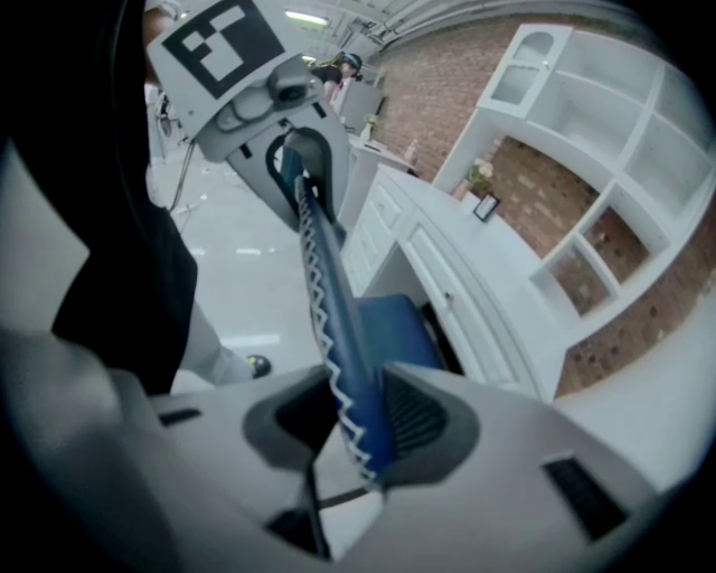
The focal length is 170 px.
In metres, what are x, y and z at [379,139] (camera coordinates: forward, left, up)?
(1.938, -0.227, 2.010)

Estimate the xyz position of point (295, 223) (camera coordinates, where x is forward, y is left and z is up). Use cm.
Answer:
(14.4, 6.3, 5.4)

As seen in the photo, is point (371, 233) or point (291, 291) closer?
point (371, 233)

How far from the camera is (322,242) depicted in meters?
0.120

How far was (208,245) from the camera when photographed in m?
0.923

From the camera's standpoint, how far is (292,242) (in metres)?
1.218

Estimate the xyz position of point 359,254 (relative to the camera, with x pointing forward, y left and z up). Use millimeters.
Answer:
(940, 22, 155)

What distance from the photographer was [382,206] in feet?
2.365

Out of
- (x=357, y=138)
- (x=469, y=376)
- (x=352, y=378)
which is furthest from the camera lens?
(x=357, y=138)

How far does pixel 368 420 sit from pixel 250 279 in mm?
1095

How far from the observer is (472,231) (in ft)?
1.832

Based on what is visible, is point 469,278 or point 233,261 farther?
point 233,261

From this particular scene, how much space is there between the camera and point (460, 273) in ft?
1.273

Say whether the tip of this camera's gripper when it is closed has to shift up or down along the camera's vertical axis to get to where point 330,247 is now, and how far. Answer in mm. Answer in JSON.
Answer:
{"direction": "up", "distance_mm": 78}

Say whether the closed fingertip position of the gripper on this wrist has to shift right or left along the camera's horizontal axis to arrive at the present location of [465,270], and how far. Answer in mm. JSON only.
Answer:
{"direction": "right", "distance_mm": 257}

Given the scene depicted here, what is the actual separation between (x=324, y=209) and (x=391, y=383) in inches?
6.09

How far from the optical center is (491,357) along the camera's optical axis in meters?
0.300

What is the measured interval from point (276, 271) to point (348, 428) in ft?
3.621

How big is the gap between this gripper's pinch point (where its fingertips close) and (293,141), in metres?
0.203

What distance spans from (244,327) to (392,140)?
7.875 ft

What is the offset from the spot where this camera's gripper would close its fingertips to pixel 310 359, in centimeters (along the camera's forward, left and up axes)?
(66.3, 25.8, -33.5)

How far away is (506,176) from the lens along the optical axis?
0.704 meters

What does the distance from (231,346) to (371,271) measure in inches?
31.15

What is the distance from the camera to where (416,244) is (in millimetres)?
530

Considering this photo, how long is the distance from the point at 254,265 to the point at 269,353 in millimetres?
577

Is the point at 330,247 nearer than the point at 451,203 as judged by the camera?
Yes

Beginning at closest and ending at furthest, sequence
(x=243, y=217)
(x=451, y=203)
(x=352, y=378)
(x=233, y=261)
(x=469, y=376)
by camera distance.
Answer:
1. (x=352, y=378)
2. (x=469, y=376)
3. (x=451, y=203)
4. (x=233, y=261)
5. (x=243, y=217)
